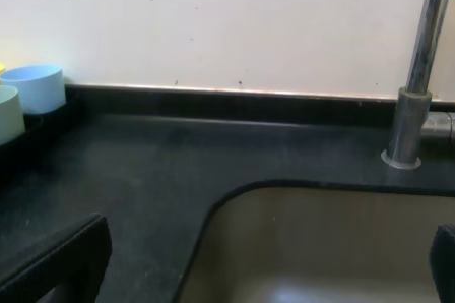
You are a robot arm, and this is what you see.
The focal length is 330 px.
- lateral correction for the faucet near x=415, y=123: Right
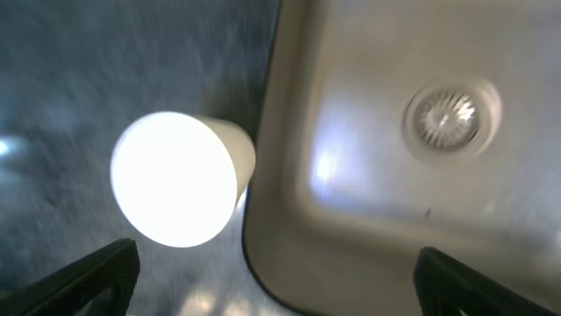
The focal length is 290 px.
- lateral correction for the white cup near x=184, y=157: Left
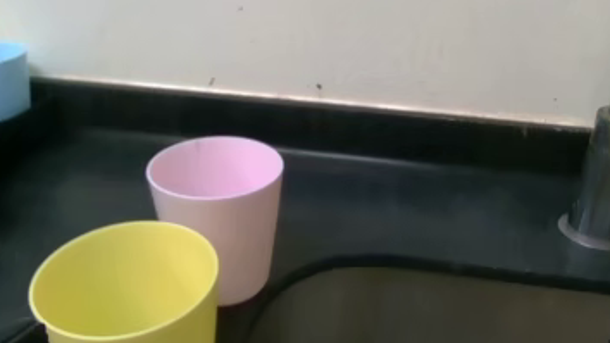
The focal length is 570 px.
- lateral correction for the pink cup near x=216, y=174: Left
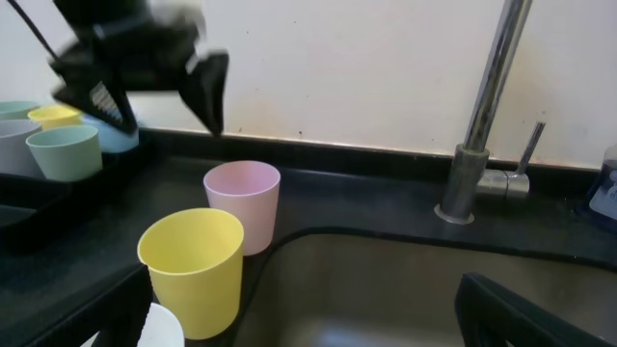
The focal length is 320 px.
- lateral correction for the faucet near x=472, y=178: Right
